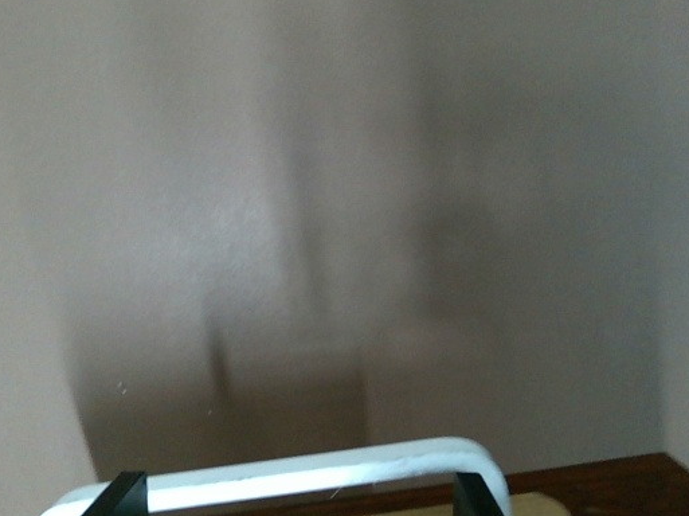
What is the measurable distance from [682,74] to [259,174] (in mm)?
237

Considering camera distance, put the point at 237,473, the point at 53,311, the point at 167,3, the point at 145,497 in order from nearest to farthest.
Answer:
the point at 145,497
the point at 237,473
the point at 167,3
the point at 53,311

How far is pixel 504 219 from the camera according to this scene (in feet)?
0.98

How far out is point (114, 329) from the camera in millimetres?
307

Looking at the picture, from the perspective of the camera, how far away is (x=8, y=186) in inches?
11.60

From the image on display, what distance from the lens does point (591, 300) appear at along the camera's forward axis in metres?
0.31

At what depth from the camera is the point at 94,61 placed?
0.28m

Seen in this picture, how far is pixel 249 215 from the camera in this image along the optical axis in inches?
11.74

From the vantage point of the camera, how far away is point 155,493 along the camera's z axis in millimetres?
168

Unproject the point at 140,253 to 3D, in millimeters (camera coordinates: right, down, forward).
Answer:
(-119, -2, 301)

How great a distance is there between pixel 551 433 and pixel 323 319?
0.16 meters

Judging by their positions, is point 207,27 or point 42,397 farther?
point 42,397

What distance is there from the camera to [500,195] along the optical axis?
0.30 m

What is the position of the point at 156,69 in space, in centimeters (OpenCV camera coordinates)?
(-10.2, -10.2, 28.6)

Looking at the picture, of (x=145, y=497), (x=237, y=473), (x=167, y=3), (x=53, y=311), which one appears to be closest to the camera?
(x=145, y=497)

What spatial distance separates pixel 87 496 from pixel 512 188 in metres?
0.25

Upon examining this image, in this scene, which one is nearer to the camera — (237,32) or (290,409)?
(237,32)

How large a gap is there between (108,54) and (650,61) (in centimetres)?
29.3

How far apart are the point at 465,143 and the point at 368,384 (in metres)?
0.15

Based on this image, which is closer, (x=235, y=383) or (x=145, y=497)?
(x=145, y=497)

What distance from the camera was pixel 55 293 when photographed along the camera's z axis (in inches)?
11.96

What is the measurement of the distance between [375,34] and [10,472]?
0.35m

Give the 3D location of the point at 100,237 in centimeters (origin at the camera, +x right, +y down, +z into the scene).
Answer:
(-14.2, -1.2, 29.9)
